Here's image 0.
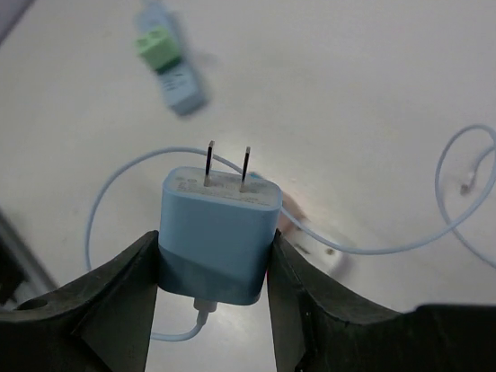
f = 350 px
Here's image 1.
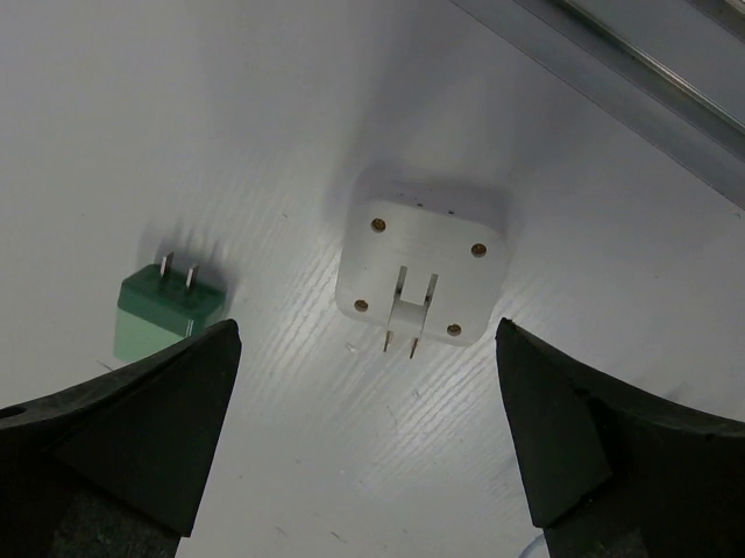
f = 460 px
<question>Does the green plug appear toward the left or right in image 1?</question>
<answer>left</answer>
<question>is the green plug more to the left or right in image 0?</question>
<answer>left</answer>
